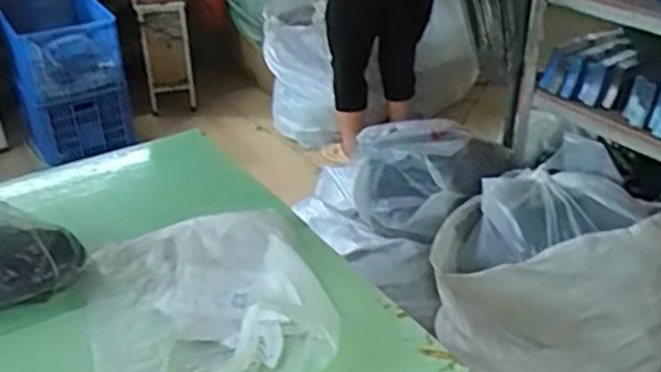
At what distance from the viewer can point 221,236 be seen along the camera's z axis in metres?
1.266

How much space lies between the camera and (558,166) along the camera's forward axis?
1.893 meters

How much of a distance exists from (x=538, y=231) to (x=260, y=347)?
85.9 centimetres

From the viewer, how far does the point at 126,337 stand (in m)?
1.096

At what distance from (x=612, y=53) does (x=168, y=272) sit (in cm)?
129.0

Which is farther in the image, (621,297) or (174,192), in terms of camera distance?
(621,297)

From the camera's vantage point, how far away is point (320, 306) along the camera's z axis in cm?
109.8

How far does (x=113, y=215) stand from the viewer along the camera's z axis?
1387mm

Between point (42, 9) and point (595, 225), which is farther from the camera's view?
point (42, 9)

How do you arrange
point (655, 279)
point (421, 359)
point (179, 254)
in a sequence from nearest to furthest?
point (421, 359) < point (179, 254) < point (655, 279)

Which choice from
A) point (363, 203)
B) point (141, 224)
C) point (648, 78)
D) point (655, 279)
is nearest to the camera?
point (141, 224)

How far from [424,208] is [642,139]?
0.567 meters

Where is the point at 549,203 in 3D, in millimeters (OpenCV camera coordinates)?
(531, 44, 1730)

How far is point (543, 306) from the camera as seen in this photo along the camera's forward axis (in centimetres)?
167.3

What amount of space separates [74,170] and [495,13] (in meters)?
1.340

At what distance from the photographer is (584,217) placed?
1731mm

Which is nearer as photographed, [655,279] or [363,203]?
[655,279]

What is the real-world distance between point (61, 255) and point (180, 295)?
210mm

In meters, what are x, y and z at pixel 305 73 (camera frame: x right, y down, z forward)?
(-0.104, -0.457, 2.931)

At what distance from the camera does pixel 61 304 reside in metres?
1.140

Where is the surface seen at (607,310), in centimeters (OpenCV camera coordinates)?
(63.3, 28.5, 162.7)

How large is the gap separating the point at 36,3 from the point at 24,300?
1.802 meters

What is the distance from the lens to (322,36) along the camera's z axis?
287.9cm
